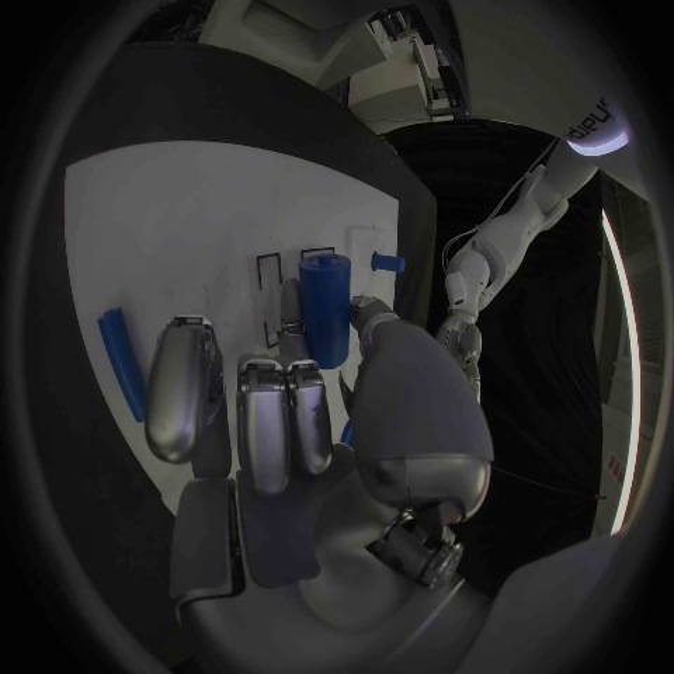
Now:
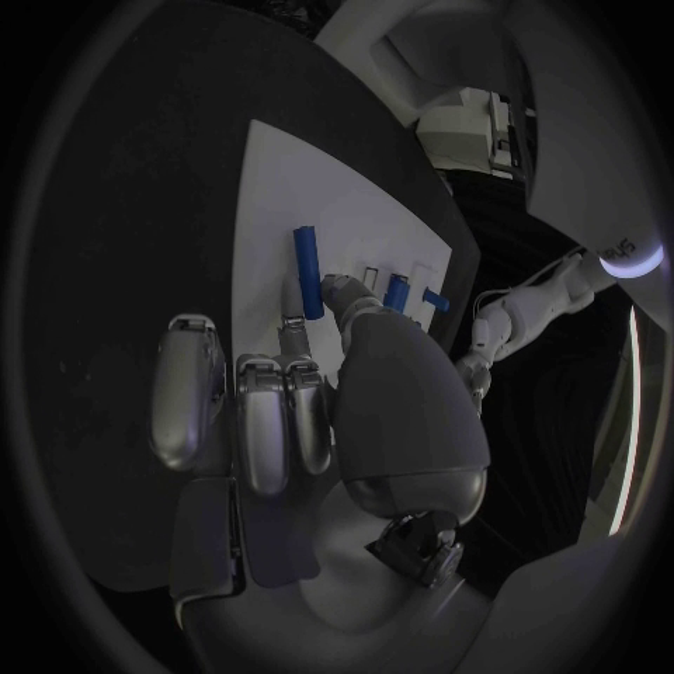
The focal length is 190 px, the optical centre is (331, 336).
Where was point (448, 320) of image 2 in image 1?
[416, 285]
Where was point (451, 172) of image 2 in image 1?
[391, 133]
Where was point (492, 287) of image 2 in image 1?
[457, 232]
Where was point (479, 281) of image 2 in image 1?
[441, 231]
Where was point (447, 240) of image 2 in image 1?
[390, 193]
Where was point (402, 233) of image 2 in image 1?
[317, 196]
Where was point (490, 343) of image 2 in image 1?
[470, 295]
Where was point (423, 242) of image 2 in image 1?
[354, 199]
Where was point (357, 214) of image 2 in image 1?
[232, 194]
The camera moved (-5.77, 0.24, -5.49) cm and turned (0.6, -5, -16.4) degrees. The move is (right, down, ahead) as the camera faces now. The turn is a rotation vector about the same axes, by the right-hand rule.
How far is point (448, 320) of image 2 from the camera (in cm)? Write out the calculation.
Match in image 1: (416, 285)
Lens distortion: too large to triangulate
Depth ≈ 46.4 cm
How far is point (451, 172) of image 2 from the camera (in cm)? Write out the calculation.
Match in image 1: (391, 133)
Lens distortion: too large to triangulate
Depth ≈ 102.9 cm
